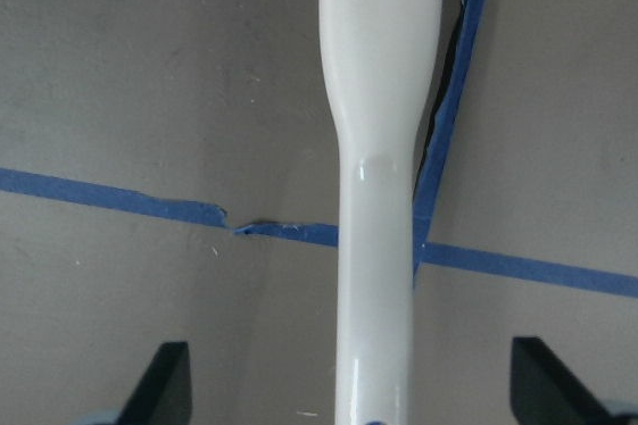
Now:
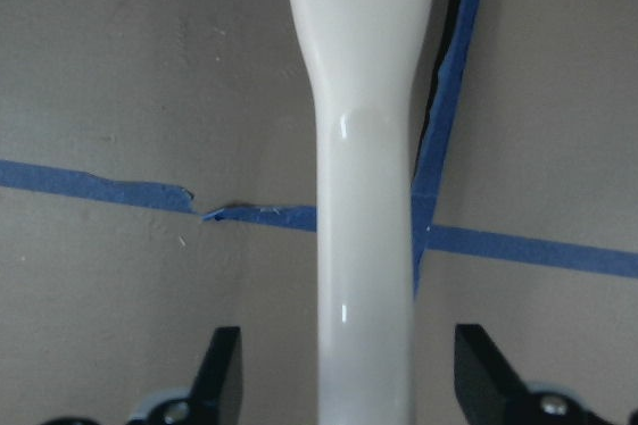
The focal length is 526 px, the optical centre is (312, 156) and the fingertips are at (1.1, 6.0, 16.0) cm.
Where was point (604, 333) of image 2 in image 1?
[569, 337]
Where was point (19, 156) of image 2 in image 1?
[80, 176]
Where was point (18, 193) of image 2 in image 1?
[77, 207]
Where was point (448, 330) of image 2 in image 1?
[439, 332]
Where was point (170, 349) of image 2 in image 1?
[199, 343]
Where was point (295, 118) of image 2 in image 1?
[314, 151]
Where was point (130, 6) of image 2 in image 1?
[181, 55]
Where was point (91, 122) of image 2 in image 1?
[143, 149]
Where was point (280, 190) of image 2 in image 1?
[300, 210]
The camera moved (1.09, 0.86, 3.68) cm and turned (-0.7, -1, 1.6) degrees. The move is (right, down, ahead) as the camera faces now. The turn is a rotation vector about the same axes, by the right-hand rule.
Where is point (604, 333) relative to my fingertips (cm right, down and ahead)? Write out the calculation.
Same point in image 1: (569, 337)
Lens distortion: small
Corrected for the turn = (569, 337) rotated by (0.7, 1, -1.6) degrees = (584, 324)
Disparity in x = 584 − 604 = -20 px
Pixels from centre = 584 − 312 = 272 px
Depth = (focal length × move right − pixels from centre × move ahead) / disparity = (526 × 1.09 − 272 × 3.68) / (-20) = (573.34 − 1000.96) / (-20) = -427.62 / (-20) = 21.4 cm
Right of the camera = (x − centre x) × depth / focal length = (604 − 312) × 21.4 / 526 = 11.9 cm
Down from the camera = (y − centre y) × depth / focal length = (333 − 156) × 21.4 / 526 = 7.2 cm
From the fingertips = (right, down, depth) − fingertips = (11.9, 7.2, 21.4) − (1.1, 6.0, 16.0) = (10.8, 1.2, 5.4) cm
Between the fingers? no
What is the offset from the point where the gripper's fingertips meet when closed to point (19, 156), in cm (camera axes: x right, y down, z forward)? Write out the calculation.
Same point in image 1: (80, 176)
Lens distortion: small
Corrected for the turn = (80, 176) rotated by (0.7, 1, -1.6) degrees = (92, 176)
Disparity in x = 92 − 19 = 73 px
Pixels from centre = 92 − 312 = -220 px
Depth = (focal length × move right − pixels from centre × move ahead) / disparity = (526 × 1.09 − (-220) × 3.68) / 73 = (573.34 − (-809.6)) / 73 = 1382.94 / 73 = 18.9 cm
Right of the camera = (x − centre x) × depth / focal length = (19 − 312) × 18.9 / 526 = -10.5 cm
Down from the camera = (y − centre y) × depth / focal length = (156 − 156) × 18.9 / 526 = 0.0 cm
From the fingertips = (right, down, depth) − fingertips = (-10.5, 0.0, 18.9) − (1.1, 6.0, 16.0) = (-11.6, -6.0, 2.9) cm
Between the fingers? no
